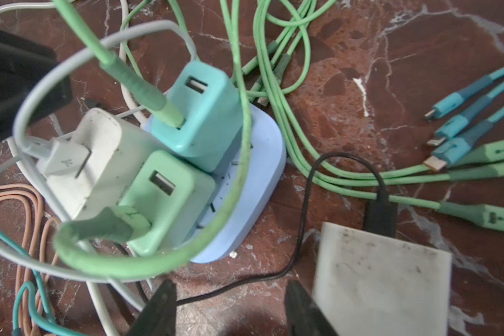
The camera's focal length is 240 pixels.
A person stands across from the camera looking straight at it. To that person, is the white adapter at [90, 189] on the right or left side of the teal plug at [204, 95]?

right

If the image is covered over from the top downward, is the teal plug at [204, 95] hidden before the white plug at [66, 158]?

yes

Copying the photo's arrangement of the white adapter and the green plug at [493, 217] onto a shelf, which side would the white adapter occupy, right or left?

left

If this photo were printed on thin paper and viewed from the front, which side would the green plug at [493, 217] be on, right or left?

right

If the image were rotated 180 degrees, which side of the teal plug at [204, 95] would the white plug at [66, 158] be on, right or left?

right

